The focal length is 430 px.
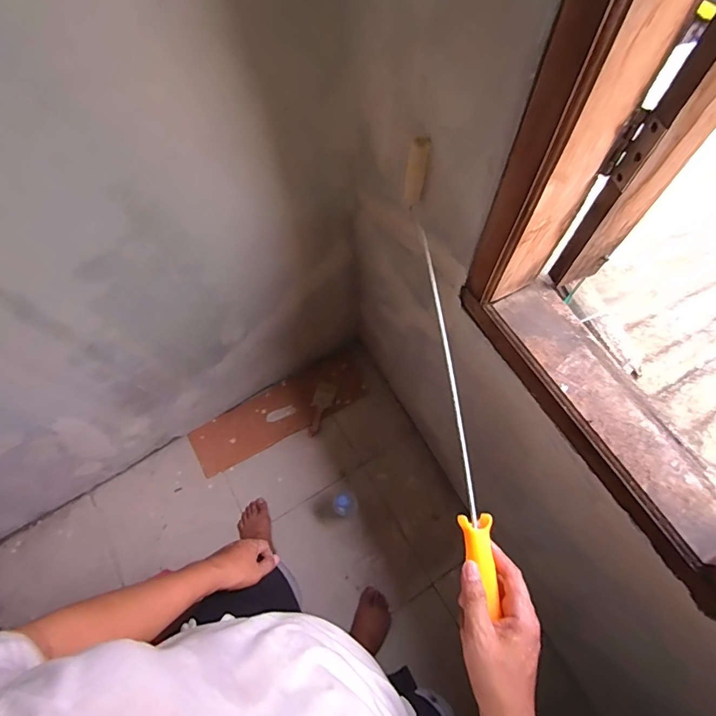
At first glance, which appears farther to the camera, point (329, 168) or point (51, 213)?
point (329, 168)

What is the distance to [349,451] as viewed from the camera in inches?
55.65

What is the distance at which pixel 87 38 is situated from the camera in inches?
20.00

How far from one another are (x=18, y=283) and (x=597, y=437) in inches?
34.72

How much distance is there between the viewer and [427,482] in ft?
4.314

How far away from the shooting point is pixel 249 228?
2.780ft

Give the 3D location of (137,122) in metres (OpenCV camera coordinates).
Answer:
(-0.316, -0.338, 0.616)

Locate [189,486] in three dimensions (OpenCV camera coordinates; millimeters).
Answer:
(-547, 417, 1397)

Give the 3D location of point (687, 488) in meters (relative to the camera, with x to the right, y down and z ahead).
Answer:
(0.379, 0.150, 0.495)

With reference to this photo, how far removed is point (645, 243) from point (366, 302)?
0.735 metres

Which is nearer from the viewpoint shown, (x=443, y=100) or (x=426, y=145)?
(x=443, y=100)

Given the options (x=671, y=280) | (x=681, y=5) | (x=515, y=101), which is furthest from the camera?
(x=671, y=280)

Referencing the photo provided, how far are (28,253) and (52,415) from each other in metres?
0.481

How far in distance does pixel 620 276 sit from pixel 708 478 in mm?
623

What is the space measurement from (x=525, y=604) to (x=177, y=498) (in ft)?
4.083

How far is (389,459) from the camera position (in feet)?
4.532

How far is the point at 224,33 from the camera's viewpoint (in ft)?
1.928

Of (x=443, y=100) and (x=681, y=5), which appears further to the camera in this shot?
(x=443, y=100)

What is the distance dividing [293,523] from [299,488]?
0.353 ft

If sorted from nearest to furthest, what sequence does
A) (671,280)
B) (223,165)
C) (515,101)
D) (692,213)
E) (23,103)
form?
(515,101) < (23,103) < (223,165) < (671,280) < (692,213)

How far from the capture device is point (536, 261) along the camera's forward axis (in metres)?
0.552

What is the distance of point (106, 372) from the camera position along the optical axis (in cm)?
97.4

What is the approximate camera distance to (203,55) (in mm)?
596
